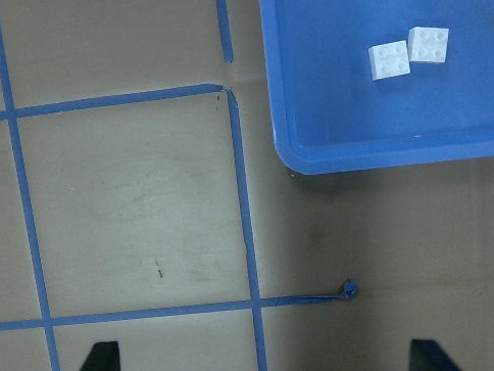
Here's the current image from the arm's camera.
[request] Please state the horizontal and vertical adjustment that aligns the gripper's axis with the white block at (389, 58). Measure in cm. Digits only. Positive means right and up.
[reply] 14.0, 13.6
[request] Compute the distance along the gripper's forward axis from the finger tips to the white block at (389, 58). Measure in cm. Digits only.
[reply] 31.9
